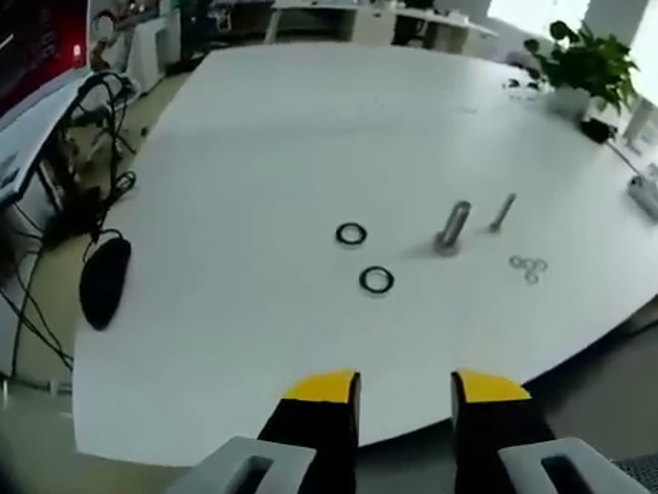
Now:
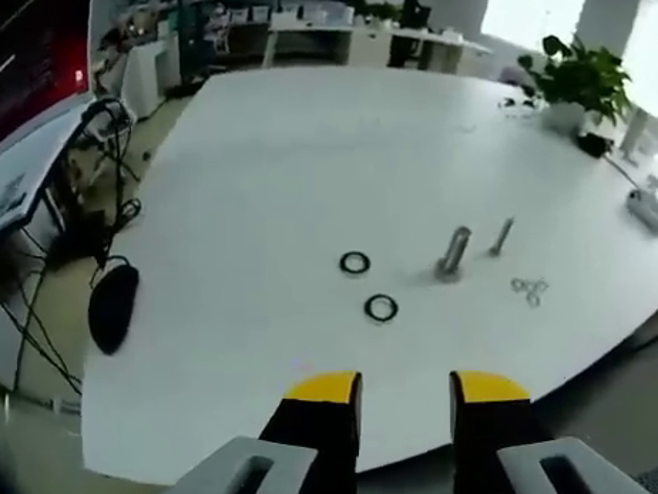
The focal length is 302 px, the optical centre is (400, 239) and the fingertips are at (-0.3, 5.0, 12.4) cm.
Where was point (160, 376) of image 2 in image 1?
[150, 352]
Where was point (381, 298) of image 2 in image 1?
[377, 270]
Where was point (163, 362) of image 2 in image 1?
[153, 337]
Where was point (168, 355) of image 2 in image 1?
[159, 330]
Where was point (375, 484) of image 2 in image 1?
[372, 462]
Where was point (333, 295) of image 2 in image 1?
[328, 268]
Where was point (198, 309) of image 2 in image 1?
[191, 282]
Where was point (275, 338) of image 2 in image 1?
[267, 311]
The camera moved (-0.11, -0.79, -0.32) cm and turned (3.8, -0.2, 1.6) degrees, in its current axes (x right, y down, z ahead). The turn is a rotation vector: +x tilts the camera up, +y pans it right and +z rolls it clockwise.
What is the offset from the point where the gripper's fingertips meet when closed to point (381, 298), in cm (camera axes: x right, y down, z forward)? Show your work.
Match in image 1: (377, 270)
Lens distortion: small
With the camera's turn undone = (377, 270) rotated by (-3.8, 0.2, -1.6) degrees = (379, 291)
Parallax in y = 291 - 298 = -7 px, too small to triangulate
Depth ≈ 32.0 cm
Right of the camera = (x - centre x) · depth / focal length = (381 - 400) · 32.0 / 302 = -2.0 cm
Down from the camera = (y - centre y) · depth / focal length = (298 - 239) · 32.0 / 302 = 6.3 cm
From the fingertips = (right, down, depth) - fingertips = (-2.0, 6.3, 32.0) - (-0.3, 5.0, 12.4) = (-1.7, 1.3, 19.6) cm
Between the fingers? no
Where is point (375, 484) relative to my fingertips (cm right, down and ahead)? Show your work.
Match in image 1: (372, 462)
Lens distortion: too large to triangulate
Depth ≈ 18.7 cm
Right of the camera ≈ -2.1 cm
Down from the camera ≈ 20.2 cm
From the fingertips = (right, down, depth) - fingertips = (-2.1, 20.2, 18.7) - (-0.3, 5.0, 12.4) = (-1.8, 15.2, 6.3) cm
Between the fingers? no
